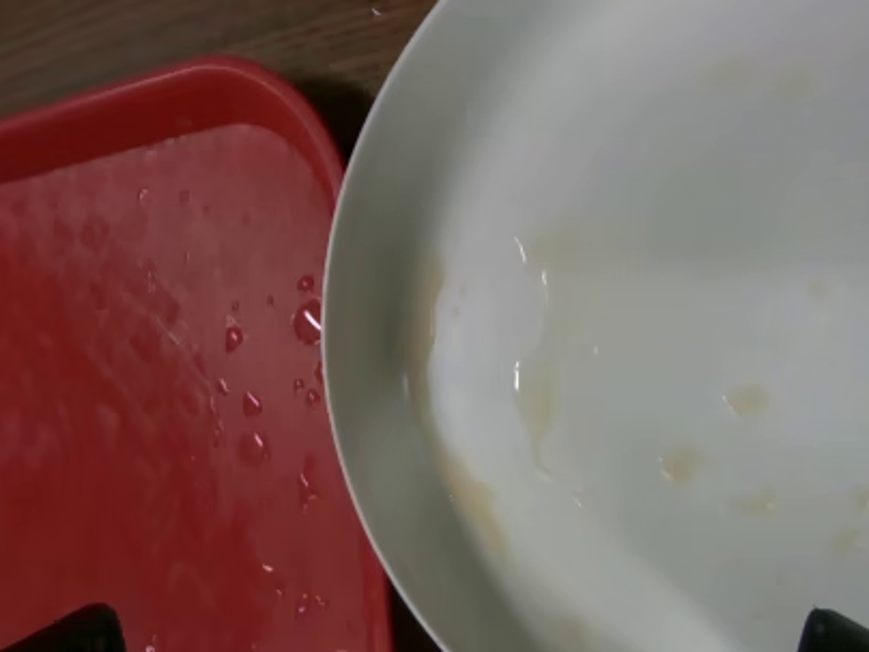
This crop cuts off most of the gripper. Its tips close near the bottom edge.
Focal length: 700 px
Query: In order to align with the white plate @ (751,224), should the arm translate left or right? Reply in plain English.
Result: Right, no doubt.
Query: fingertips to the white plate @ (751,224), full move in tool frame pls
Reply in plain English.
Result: Go 2.5 in right, 1.6 in up and 3.1 in forward.
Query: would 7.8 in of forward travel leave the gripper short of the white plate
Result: no
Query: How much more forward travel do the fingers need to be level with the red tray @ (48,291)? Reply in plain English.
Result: 6.1 in more.
